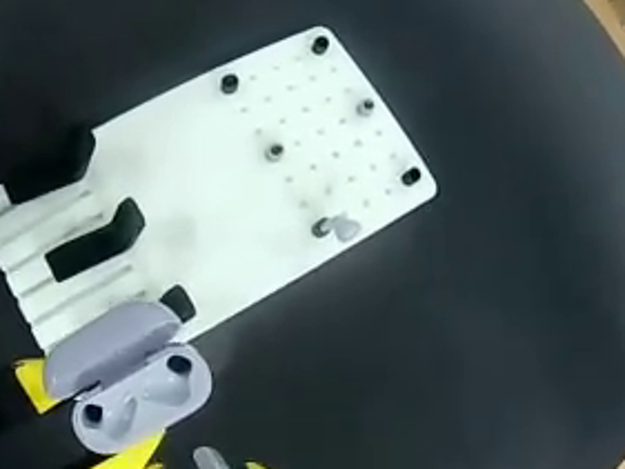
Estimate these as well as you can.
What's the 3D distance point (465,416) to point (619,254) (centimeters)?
23.4 cm

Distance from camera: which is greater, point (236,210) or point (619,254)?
point (619,254)

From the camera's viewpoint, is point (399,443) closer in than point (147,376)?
nope

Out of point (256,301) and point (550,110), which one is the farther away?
point (550,110)

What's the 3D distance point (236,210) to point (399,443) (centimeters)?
19.8 cm

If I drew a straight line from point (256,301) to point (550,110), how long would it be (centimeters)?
33.2 cm

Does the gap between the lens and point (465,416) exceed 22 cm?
yep

